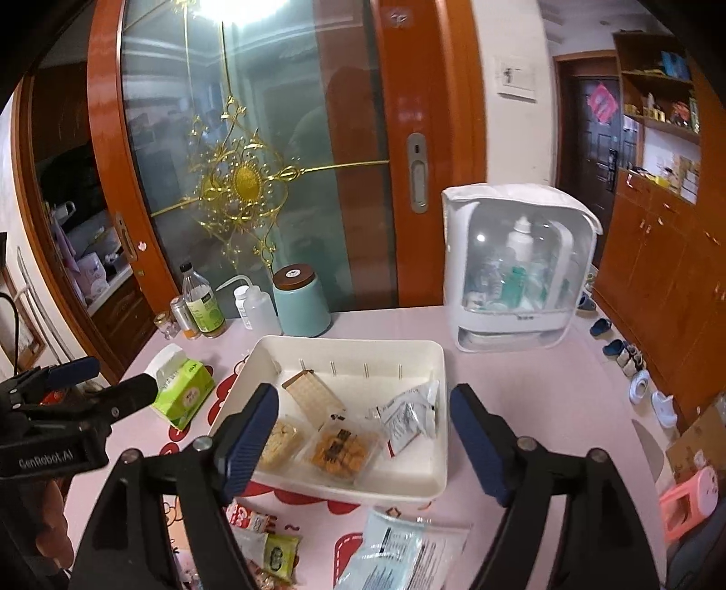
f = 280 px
- Is it the spot at 268,461 or the teal canister near 301,301 that's closer to the camera?
- the spot at 268,461
- Tell me how far it is between the spot at 252,366 and the teal canister near 301,301. (Unit: centimeters)
- 16.3 cm
- distance camera the spot at 252,105
(Unit: centimeters)
- 40.2 cm
- Between the spot at 553,213 and the spot at 129,376, what's closest to the camera?
- the spot at 553,213
- In this picture, how far from the camera is the spot at 378,344? (Unit: centimeters)
- 44.1 cm
- Which is nearer to us in this shot, the spot at 252,366 or the spot at 250,483?
- the spot at 250,483
